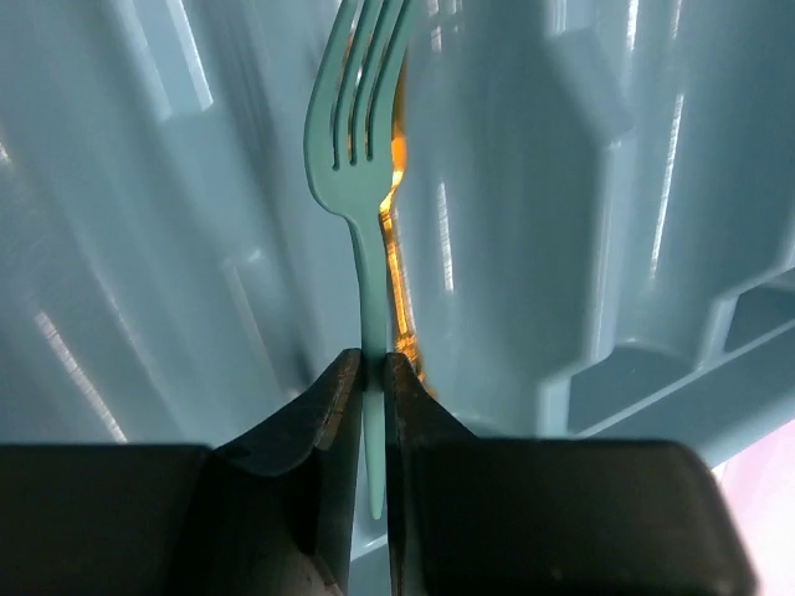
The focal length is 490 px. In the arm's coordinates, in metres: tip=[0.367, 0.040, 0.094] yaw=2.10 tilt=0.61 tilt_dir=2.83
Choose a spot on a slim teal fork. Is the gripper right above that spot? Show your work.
Slim teal fork: pixel (349, 117)
Going straight down, the gripper lands at: (374, 360)
Offset right in the image ≈ -0.002 m
Offset up in the image ≈ 0.070 m
Image right, in the arm's axes = (cos(yaw), sin(yaw)) = (cos(2.10), sin(2.10)) = (-0.505, 0.863)
Image up, in the arm's axes = (-sin(yaw), cos(yaw)) = (-0.863, -0.505)
Move = offset right · image right + offset up · image up = -0.002 · (-0.505, 0.863) + 0.070 · (-0.863, -0.505) = (-0.059, -0.037) m
Goal = tip + move = (0.367, 0.040) + (-0.059, -0.037) = (0.308, 0.003) m
Length of the move = √((-0.059)² + (-0.037)²) = 0.070 m
Lined up (within 0.02 m)? 0.070 ≥ 0.02, so no
